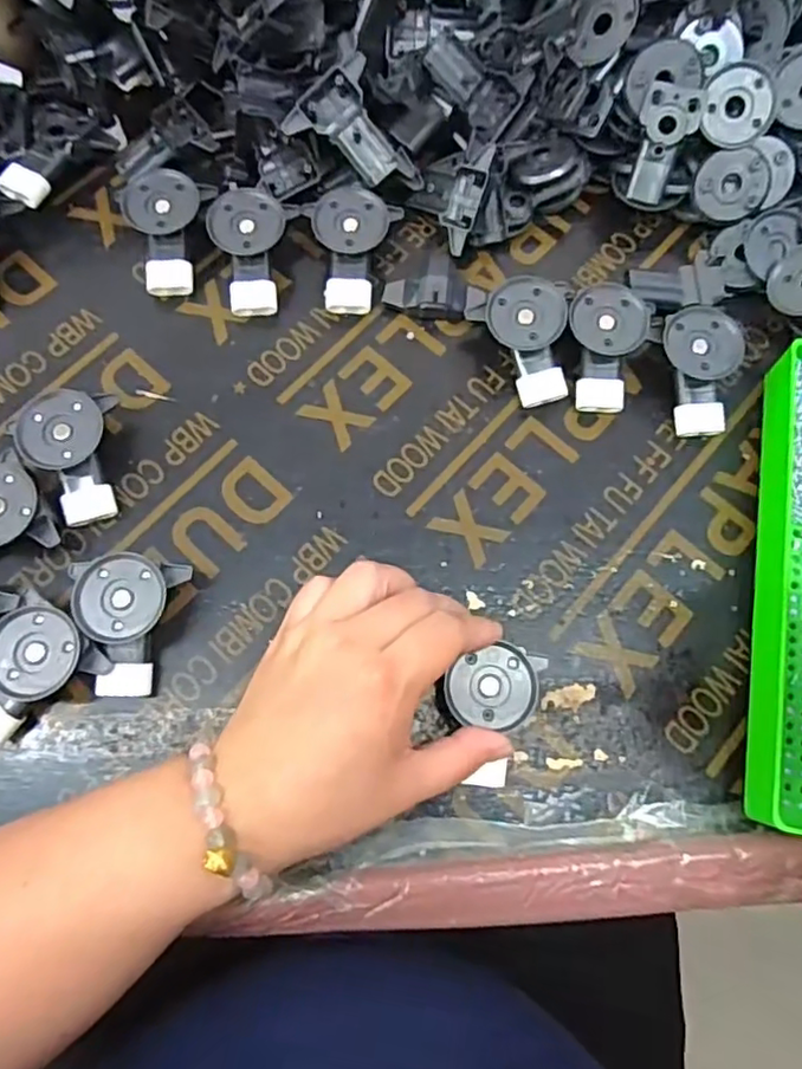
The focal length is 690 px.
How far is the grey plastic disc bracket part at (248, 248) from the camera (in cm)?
40.2
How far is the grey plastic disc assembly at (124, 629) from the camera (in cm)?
34.0
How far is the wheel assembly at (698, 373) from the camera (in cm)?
38.9
